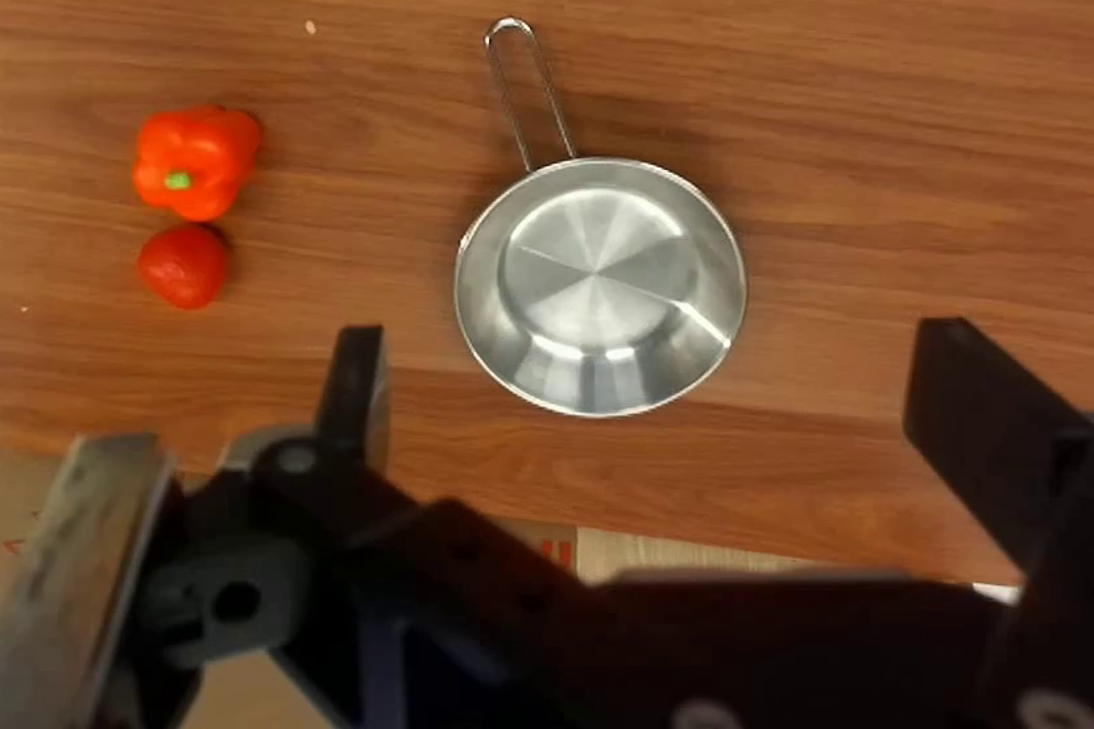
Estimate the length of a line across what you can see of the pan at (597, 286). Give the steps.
Physical size: about 11.9 cm
Opposite edges: (464, 339), (638, 161)
Size in the image = sqrt((638 - 464)^2 + (339 - 161)^2) = 249 px
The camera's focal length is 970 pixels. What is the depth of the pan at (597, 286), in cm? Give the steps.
Distance = focal length * physical size / size in the image = 970 * 11.9 / 249 = 46.4 cm
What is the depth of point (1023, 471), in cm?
12.9
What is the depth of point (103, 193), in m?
0.486
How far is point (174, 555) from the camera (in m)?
0.104
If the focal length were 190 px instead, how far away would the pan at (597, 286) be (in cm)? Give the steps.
Distance = focal length * physical size / size in the image = 190 * 11.9 / 249 = 9.1 cm
